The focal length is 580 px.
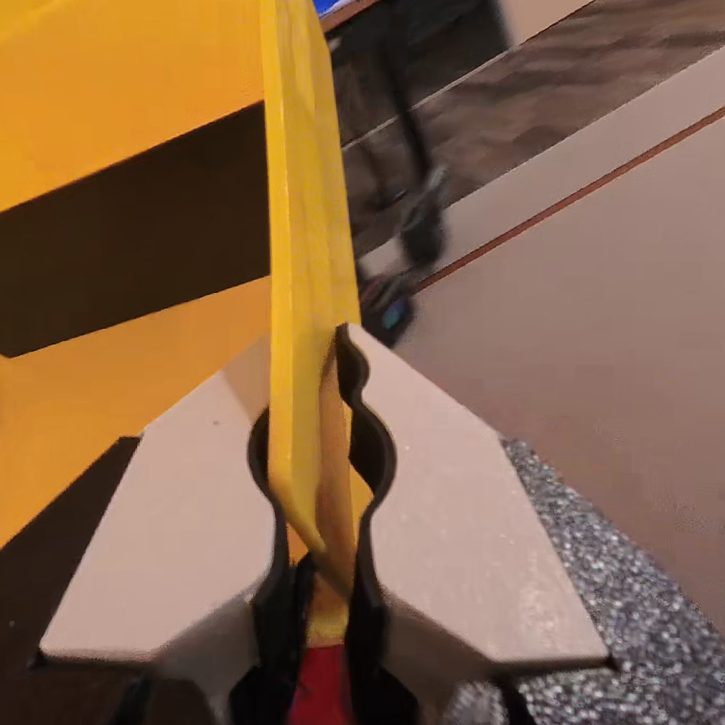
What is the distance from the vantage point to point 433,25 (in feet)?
13.16

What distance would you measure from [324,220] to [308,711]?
25.6 cm

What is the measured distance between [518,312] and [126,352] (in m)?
0.42

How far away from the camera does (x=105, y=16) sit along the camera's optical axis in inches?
10.54

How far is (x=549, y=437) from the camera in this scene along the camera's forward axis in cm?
43.9

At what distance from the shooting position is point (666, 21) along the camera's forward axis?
10.395ft

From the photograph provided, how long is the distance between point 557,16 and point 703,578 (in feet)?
15.30

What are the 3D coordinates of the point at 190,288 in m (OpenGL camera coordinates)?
(-0.074, 0.031, -0.241)

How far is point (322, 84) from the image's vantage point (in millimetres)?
218

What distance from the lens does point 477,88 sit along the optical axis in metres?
3.79

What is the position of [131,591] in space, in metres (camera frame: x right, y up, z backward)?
(-0.028, -0.028, -0.067)

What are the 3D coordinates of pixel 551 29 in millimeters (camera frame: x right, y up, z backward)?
(1243, 2243, -4101)

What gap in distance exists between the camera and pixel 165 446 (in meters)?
0.09

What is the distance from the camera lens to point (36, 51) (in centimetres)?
27.5

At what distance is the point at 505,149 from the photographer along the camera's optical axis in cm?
278.3
